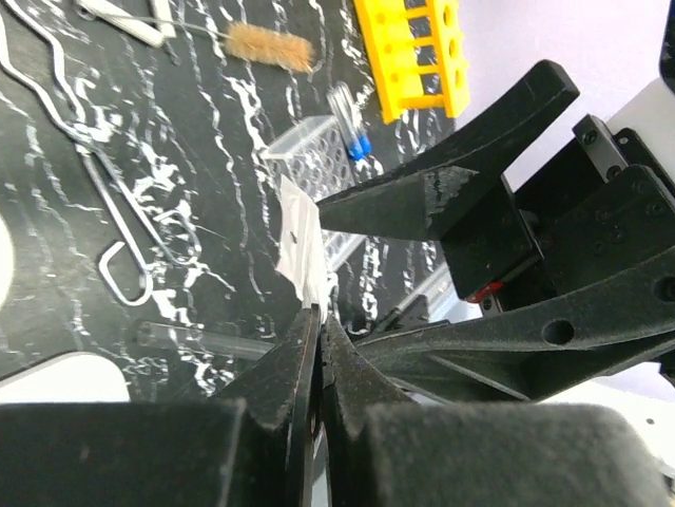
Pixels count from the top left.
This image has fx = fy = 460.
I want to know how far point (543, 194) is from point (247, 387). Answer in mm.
173 mm.
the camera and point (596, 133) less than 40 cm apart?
Yes.
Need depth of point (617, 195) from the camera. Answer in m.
0.168 m.
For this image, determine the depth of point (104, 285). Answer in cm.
31.3 cm.
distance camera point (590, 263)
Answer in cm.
17.4 cm.
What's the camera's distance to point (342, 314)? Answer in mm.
540 mm.
